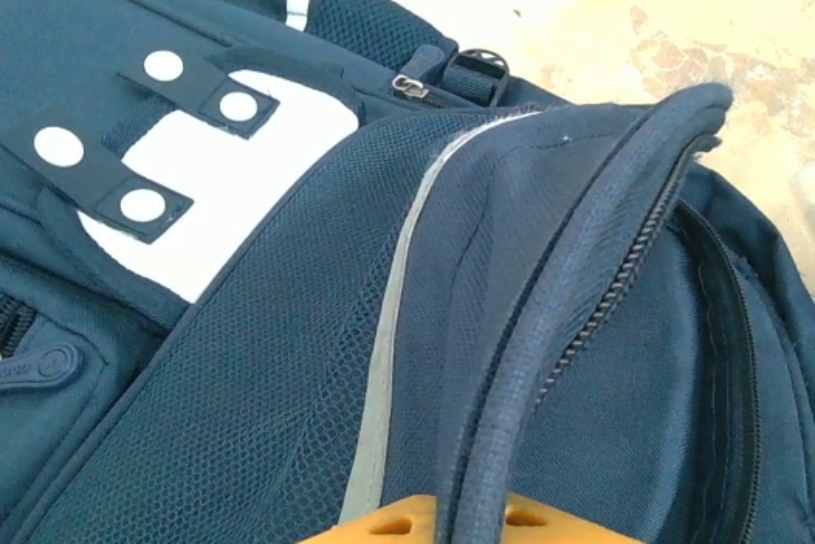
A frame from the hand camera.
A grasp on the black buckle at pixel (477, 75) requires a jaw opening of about 3.0 cm.
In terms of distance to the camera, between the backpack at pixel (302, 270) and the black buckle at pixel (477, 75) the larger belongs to the black buckle.
